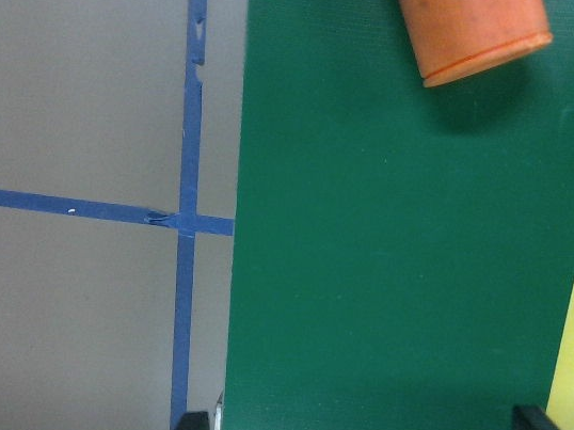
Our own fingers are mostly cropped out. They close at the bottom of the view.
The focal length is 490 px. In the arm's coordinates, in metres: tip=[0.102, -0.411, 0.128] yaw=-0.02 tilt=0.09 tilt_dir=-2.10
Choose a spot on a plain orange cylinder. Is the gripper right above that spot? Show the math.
Plain orange cylinder: pixel (466, 30)
Where the gripper would land: (354, 347)
Gap right in the image ≈ 0.036 m
Gap up in the image ≈ 0.126 m
Image right, in the arm's axes = (cos(yaw), sin(yaw)) = (cos(-0.02), sin(-0.02)) = (1.000, -0.020)
Image up, in the arm's axes = (-sin(yaw), cos(yaw)) = (0.020, 1.000)
Move = gap right · image right + gap up · image up = 0.036 · (1.000, -0.020) + 0.126 · (0.020, 1.000) = (0.039, 0.125) m
Goal = tip + move = (0.102, -0.411) + (0.039, 0.125) = (0.141, -0.286) m
Distance to move = √(0.039² + 0.125²) = 0.131 m
Lined up (within 0.02 m)? 0.131 ≥ 0.02, so no
